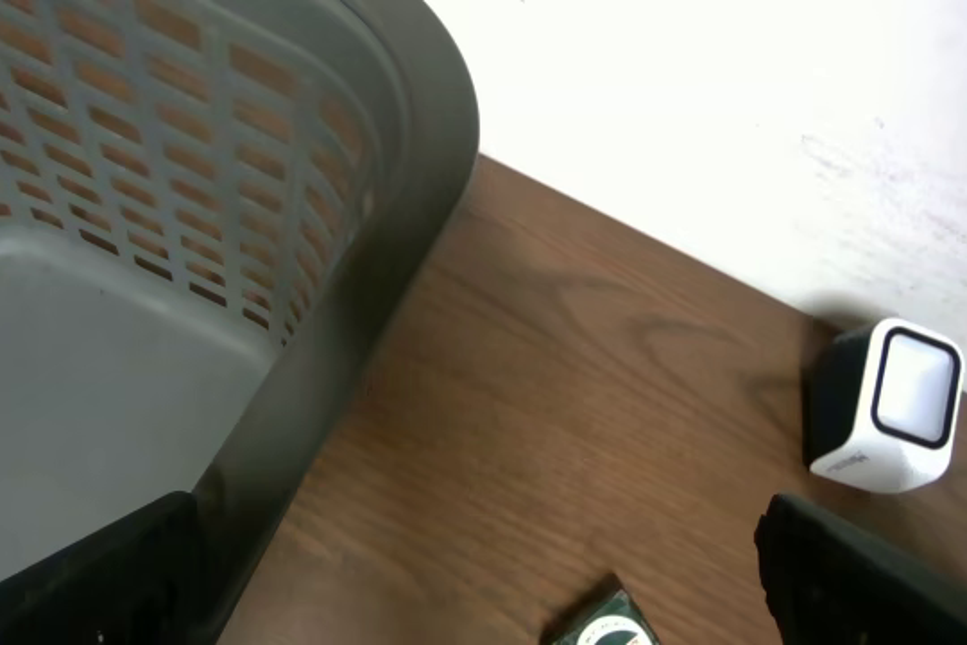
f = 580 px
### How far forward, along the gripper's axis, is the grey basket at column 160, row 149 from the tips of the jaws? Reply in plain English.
19.1 cm in the pointing direction.

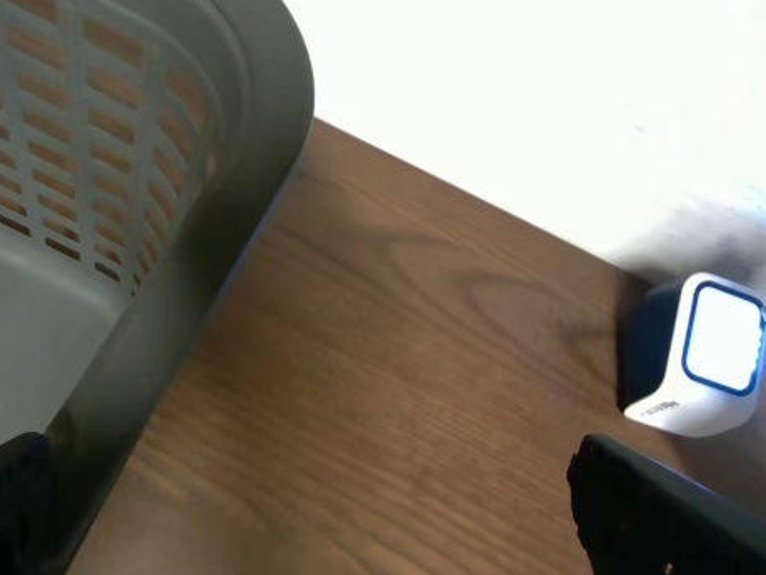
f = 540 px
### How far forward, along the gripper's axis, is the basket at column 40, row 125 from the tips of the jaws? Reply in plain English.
19.4 cm in the pointing direction.

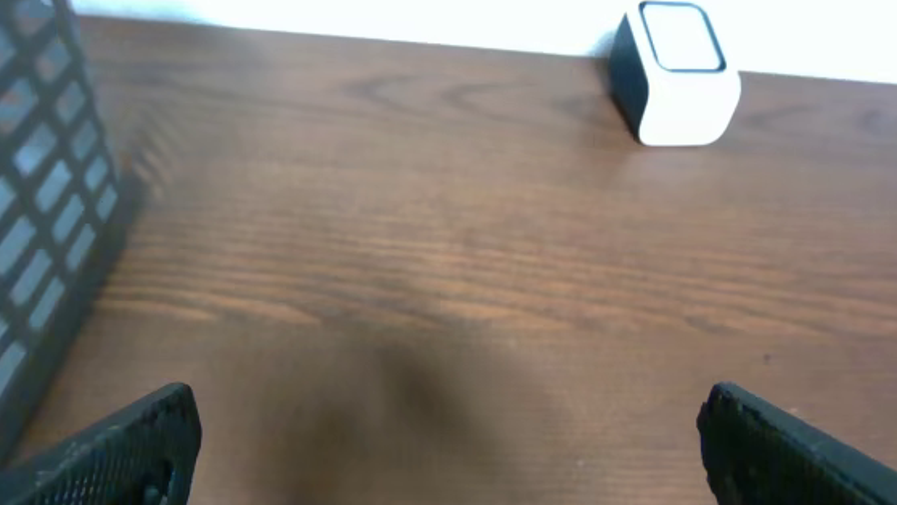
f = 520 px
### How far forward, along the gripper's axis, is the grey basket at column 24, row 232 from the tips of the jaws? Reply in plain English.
13.5 cm in the pointing direction.

